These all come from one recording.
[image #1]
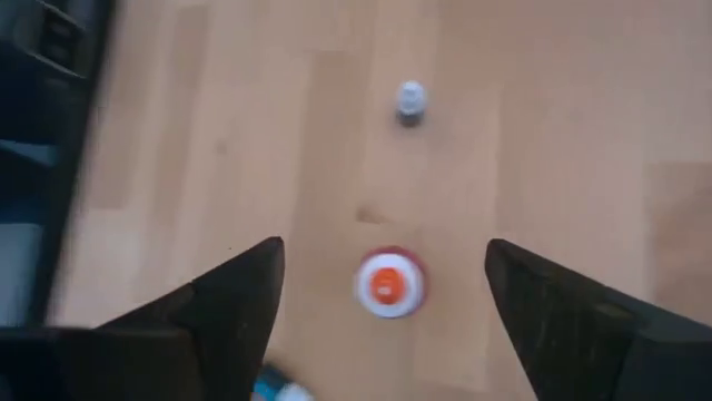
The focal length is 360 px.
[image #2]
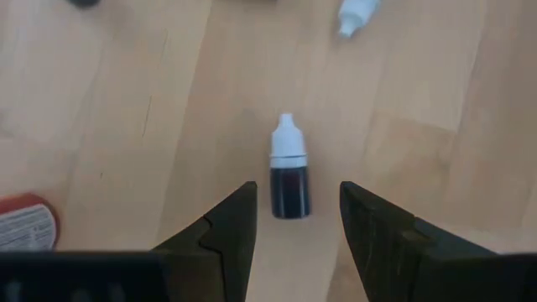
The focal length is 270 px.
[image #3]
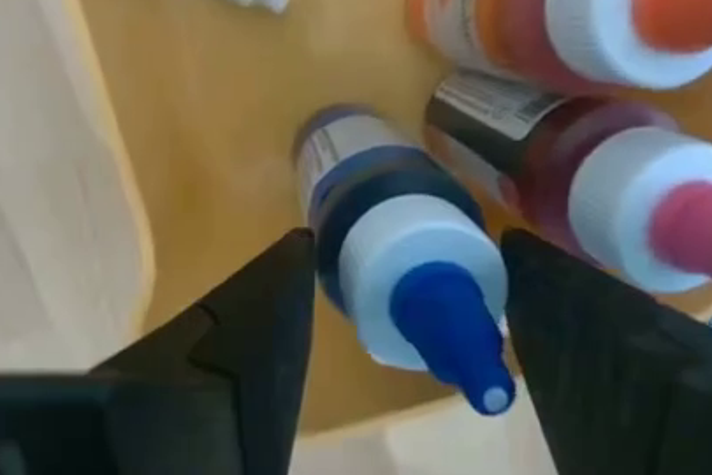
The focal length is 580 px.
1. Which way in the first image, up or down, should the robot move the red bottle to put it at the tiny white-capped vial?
up
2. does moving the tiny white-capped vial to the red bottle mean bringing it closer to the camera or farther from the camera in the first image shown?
closer
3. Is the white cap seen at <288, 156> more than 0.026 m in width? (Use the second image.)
No
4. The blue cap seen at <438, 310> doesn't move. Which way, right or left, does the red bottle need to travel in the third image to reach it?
left
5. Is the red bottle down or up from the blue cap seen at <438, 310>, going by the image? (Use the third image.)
up
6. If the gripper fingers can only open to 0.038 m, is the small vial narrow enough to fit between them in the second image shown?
Yes
